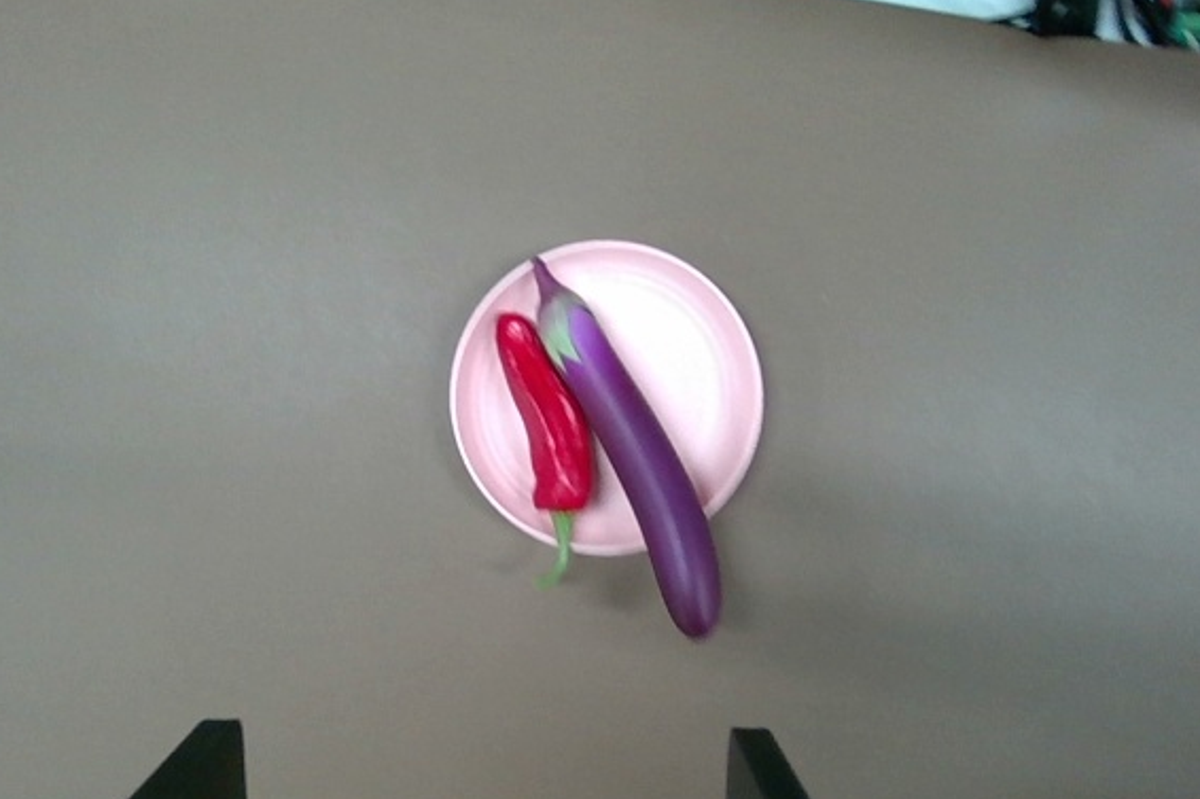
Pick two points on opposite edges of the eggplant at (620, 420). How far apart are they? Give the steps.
Actual size ~ 23.9 cm
Edges: (552, 273), (715, 623)
Size in pixels = sqrt((715 - 552)**2 + (623 - 273)**2) = 386 px
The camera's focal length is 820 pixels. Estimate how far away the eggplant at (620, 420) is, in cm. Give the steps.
Distance from the camera = focal length * actual size / size in pixels = 820 * 23.9 / 386 = 50.8 cm
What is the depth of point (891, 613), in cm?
55.4
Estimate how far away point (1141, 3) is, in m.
0.517
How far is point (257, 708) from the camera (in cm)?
58.8
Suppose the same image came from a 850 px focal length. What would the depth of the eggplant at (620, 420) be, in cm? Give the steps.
Distance from the camera = focal length * actual size / size in pixels = 850 * 23.9 / 386 = 52.6 cm
